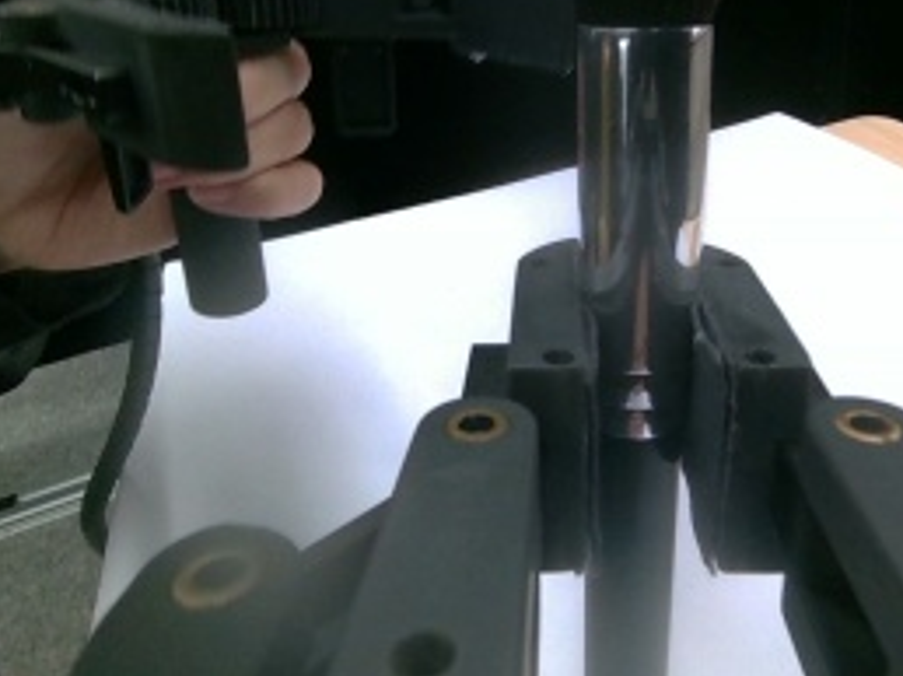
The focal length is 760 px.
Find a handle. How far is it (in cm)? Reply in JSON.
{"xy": [218, 239], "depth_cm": 24.8}
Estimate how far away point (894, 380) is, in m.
0.35
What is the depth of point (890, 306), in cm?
39.4
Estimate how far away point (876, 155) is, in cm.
55.0
